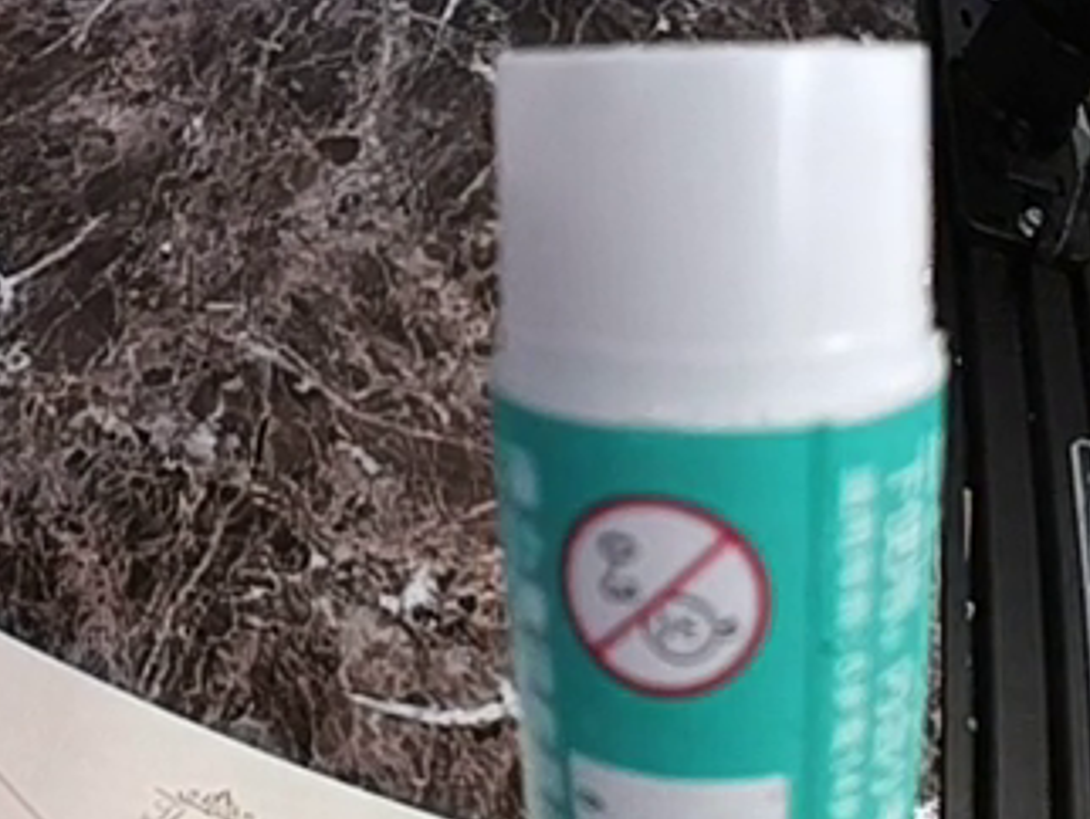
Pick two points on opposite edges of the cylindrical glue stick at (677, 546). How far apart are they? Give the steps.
Real size ≈ 2.1 cm
Opposite edges: (506, 546), (932, 546)
Apparent size = 932 − 506 = 426 px
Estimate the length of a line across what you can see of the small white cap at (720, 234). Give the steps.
Real size ≈ 2.0 cm
Opposite edges: (503, 238), (929, 231)
Apparent size = √((929 − 503)² + (238 − 231)²) = 426 px
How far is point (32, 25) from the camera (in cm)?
41.0
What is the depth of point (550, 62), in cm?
5.1
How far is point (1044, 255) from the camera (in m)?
0.494
